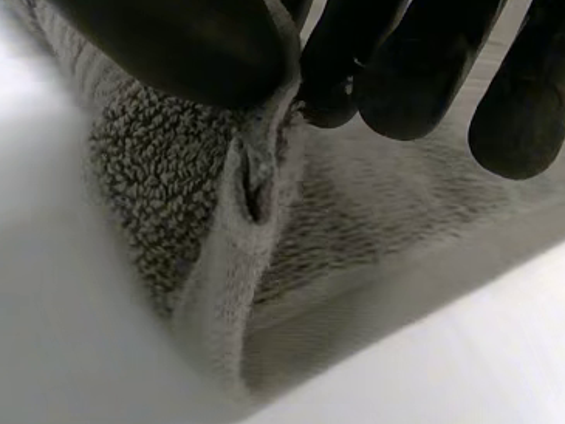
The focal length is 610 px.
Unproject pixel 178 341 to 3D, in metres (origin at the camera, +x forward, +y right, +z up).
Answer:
(0.142, -0.023, -0.029)

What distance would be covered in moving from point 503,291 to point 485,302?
0.013 metres

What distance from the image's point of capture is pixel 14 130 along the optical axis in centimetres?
14.6

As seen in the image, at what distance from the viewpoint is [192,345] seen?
0.463 ft

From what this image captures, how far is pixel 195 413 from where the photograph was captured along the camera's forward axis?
13.5 cm

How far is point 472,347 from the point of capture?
0.193 metres

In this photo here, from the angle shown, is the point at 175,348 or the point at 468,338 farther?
the point at 468,338

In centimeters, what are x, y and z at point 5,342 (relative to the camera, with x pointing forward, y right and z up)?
(12.4, -5.4, -2.5)

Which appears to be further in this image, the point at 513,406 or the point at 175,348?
the point at 513,406

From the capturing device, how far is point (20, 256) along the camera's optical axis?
13.4 cm

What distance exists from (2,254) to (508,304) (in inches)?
6.46

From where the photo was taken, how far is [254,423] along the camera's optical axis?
0.141 m

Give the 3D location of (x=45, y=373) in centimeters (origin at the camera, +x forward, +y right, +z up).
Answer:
(12.5, -4.7, -3.2)

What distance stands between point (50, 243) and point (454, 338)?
122 mm

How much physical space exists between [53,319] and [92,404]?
0.019 m

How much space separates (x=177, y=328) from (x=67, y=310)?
0.079 ft

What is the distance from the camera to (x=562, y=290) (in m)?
0.238

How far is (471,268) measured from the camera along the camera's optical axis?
0.705 ft

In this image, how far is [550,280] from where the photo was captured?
0.237 metres

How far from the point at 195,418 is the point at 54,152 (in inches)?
2.77
